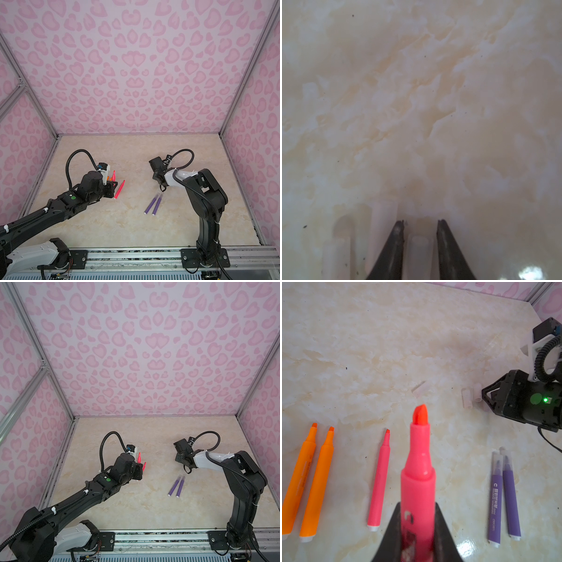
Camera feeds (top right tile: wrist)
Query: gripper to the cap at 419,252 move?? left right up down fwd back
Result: right: 0.1 cm, then down: 1.4 cm, then back: 0.4 cm
